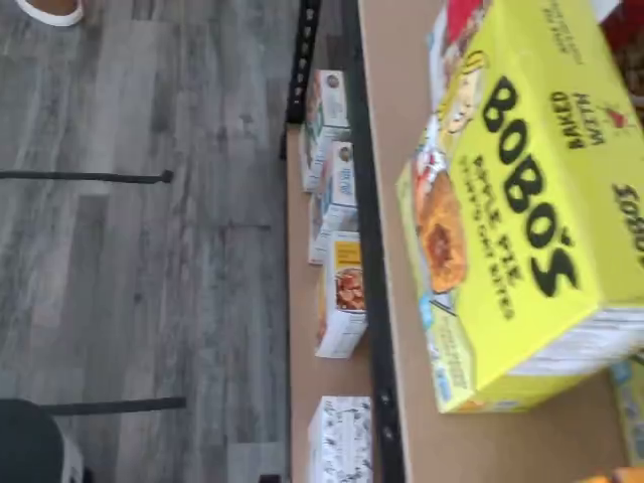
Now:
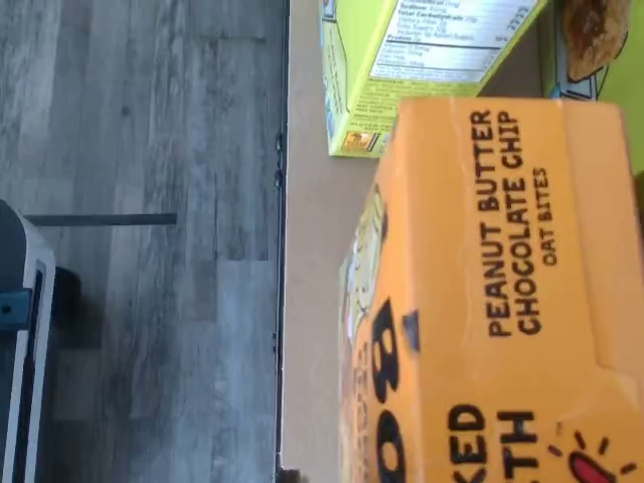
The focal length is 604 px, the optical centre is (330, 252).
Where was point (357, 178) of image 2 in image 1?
[464, 432]
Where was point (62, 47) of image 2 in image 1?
[78, 239]
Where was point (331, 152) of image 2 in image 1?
[443, 410]
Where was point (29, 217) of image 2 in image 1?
[38, 408]
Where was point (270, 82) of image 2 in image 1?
[274, 265]
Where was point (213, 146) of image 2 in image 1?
[222, 328]
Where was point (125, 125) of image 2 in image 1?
[137, 311]
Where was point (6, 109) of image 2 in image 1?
[19, 299]
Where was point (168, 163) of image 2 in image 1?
[178, 347]
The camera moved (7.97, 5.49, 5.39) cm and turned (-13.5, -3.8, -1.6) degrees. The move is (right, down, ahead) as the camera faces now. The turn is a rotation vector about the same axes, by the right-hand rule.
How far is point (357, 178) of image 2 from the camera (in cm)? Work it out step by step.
In image 1: (464, 432)
Lens distortion: small
Without the rotation = (464, 432) rotated by (13.5, 3.8, 1.6) degrees = (497, 290)
Shift in x = 497 - 357 = 140 px
Pixels from centre = 497 - 330 = 167 px
Depth = (focal length · move right - pixels from centre · move ahead) / shift = (604 · 7.97 - 167 · 5.39) / 140 = (4813.88 - 900.13) / 140 = 3913.75 / 140 = 28.0 cm
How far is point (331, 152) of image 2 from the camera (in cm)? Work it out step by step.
In image 1: (443, 410)
Lens distortion: small
Without the rotation = (443, 410) rotated by (13.5, 3.8, 1.6) degrees = (478, 269)
Shift in x = 478 - 331 = 147 px
Pixels from centre = 478 - 330 = 148 px
Depth = (focal length · move right - pixels from centre · move ahead) / shift = (604 · 7.97 - 148 · 5.39) / 147 = (4813.88 - 797.72) / 147 = 4016.16 / 147 = 27.3 cm
